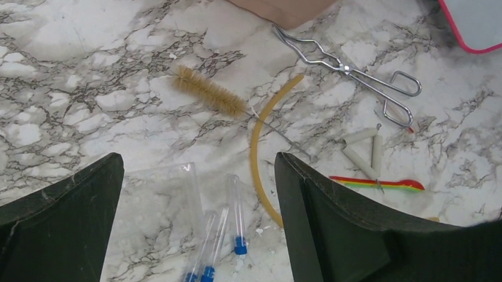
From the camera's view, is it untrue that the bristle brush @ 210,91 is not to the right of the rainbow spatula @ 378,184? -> no
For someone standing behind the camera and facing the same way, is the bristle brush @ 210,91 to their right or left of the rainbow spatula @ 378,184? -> left
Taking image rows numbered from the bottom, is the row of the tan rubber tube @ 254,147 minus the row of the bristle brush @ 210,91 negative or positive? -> negative
